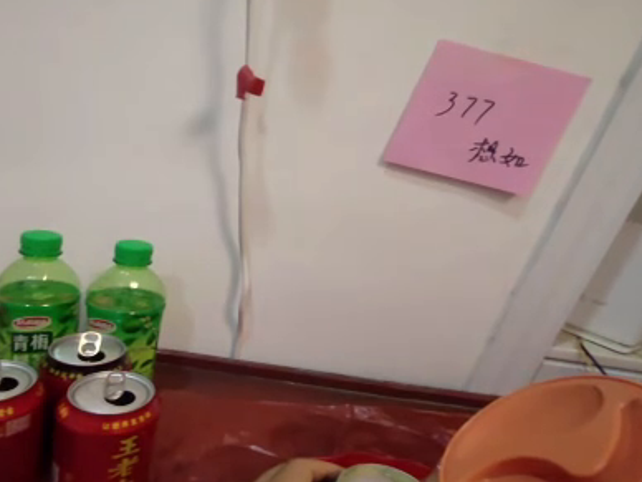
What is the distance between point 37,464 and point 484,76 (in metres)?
0.528

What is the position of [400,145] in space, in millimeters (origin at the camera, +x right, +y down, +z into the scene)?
(69, -114, 487)

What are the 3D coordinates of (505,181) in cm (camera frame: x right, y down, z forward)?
(16.8, -7.2, 49.9)

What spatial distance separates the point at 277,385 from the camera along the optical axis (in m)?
0.539

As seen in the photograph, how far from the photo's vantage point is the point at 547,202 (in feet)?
1.679

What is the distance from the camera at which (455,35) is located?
1.495 ft

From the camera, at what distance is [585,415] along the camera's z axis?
0.853ft

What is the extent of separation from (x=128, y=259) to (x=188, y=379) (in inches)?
7.98

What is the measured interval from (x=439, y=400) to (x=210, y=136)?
1.429 feet

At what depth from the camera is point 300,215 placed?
1.666 ft

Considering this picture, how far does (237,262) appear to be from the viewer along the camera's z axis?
1.714 feet

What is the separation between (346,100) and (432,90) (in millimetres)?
76

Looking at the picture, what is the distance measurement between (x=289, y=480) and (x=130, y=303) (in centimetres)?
26.2

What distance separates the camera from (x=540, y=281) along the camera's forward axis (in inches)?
21.28

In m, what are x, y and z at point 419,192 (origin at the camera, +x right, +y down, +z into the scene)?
(0.090, -0.060, 0.504)

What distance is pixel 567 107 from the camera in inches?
18.97

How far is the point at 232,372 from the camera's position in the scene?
21.62 inches

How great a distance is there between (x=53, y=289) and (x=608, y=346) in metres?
0.603
